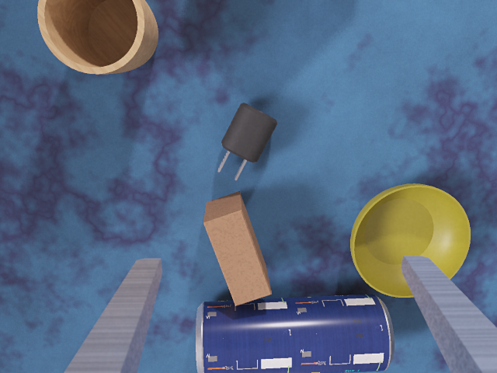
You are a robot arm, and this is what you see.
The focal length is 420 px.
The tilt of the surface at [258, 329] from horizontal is 46 degrees.
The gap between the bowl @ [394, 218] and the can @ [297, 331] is 4 mm.
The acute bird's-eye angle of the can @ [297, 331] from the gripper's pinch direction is 1 degree.
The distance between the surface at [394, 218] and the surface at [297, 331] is 108 mm.
